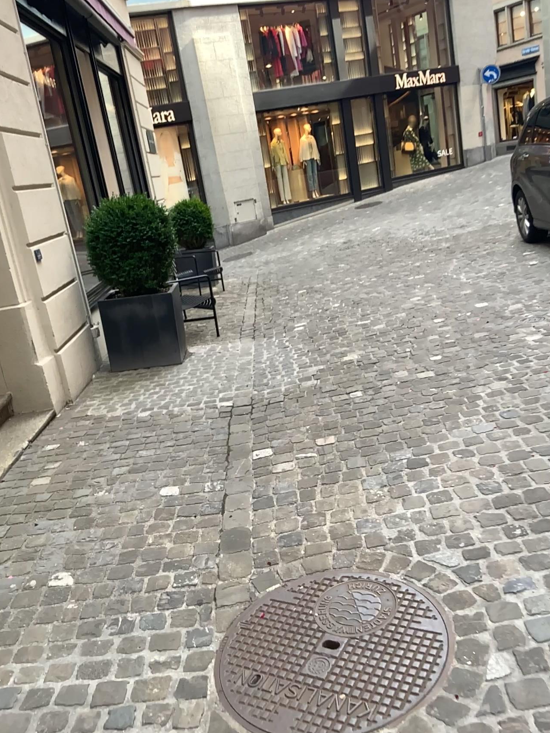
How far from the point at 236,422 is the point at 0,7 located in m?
3.19

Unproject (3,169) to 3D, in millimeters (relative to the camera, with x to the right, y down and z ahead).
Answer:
(-1745, -1265, 4398)

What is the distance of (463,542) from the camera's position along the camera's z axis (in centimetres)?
240

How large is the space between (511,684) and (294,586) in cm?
79

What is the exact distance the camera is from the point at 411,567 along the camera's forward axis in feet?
7.67

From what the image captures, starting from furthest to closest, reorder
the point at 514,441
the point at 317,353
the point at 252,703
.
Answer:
the point at 317,353
the point at 514,441
the point at 252,703

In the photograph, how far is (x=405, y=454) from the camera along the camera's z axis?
312 centimetres

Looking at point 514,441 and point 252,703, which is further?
point 514,441

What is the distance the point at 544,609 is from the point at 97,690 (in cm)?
132

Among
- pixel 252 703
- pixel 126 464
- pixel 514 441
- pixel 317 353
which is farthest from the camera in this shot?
pixel 317 353

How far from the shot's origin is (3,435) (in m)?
4.24

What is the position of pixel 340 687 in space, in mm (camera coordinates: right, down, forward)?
(178, 878, 1915)

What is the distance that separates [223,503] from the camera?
3045mm

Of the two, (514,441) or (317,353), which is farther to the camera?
(317,353)

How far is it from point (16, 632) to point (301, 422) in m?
1.85

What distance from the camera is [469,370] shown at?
13.0 ft

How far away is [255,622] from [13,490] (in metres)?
1.74

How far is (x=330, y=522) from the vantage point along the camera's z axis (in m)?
2.72

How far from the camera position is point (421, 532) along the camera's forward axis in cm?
251

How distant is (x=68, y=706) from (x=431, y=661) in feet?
3.40

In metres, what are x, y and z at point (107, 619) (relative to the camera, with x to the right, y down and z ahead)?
(-0.57, 0.85, 2.35)

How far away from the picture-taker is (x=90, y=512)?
3113 mm
